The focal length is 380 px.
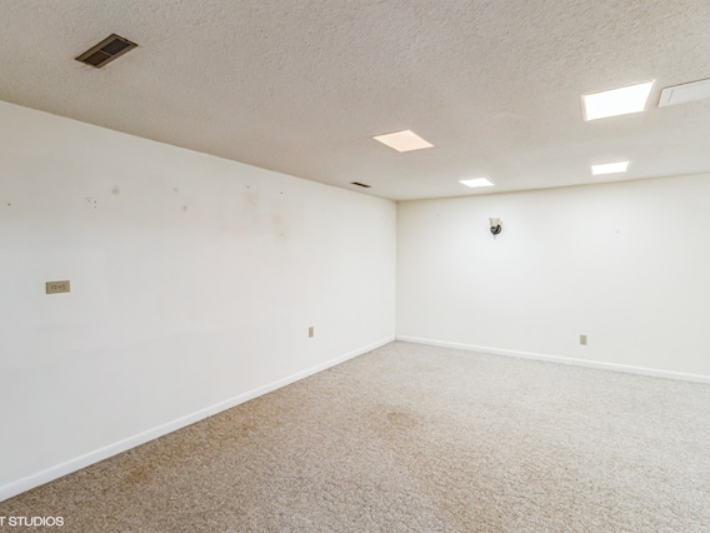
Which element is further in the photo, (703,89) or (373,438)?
(373,438)

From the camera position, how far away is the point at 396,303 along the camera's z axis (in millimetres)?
5987

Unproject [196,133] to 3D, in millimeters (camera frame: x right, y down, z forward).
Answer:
(-1102, -930, 2672)

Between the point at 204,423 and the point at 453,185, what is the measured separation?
11.7ft

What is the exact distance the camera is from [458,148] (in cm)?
293

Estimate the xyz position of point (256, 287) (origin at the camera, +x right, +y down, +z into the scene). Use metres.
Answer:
(-0.95, 0.20, 3.70)

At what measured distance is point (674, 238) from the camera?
4042mm

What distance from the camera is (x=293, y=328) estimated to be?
412cm

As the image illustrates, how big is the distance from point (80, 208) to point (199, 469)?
6.09 ft

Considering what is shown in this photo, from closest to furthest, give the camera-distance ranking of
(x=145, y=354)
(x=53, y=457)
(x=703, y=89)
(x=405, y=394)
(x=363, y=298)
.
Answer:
(x=703, y=89), (x=53, y=457), (x=145, y=354), (x=405, y=394), (x=363, y=298)

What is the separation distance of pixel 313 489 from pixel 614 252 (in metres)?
4.15

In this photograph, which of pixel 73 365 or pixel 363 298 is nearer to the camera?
pixel 73 365

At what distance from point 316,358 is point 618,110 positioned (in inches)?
141

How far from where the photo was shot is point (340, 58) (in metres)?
1.63

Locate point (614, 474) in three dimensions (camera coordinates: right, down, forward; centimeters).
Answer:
(164, 131, 237)

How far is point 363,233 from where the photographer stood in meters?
5.19

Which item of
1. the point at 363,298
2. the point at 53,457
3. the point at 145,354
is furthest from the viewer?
the point at 363,298

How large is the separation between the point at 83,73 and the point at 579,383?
4.75 meters

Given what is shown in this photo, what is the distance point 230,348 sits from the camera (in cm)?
346

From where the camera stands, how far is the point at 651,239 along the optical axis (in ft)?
13.6

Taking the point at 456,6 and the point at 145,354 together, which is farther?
the point at 145,354

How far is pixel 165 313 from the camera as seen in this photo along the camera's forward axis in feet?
9.72

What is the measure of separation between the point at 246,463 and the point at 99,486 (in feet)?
2.77
